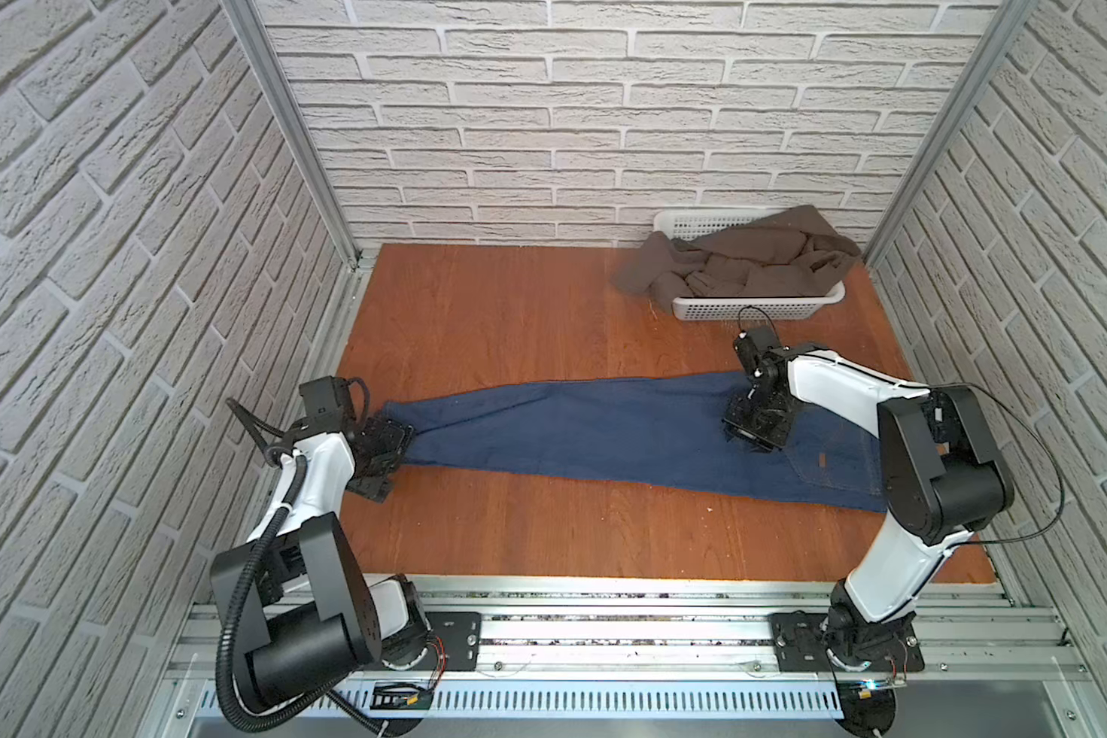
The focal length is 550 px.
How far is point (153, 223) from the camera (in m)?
0.687
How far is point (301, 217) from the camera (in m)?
1.068
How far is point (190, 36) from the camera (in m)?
0.755
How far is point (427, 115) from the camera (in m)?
1.019
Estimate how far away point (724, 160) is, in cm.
110.5
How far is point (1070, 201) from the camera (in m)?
0.767
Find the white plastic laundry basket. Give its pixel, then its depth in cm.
(682, 225), 120.3 cm
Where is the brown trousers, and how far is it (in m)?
(795, 249), 1.151 m
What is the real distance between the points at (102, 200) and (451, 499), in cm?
60.6
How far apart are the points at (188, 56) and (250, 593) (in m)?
0.725
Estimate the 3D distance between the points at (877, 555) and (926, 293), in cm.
68.0
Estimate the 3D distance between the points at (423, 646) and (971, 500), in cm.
67.1
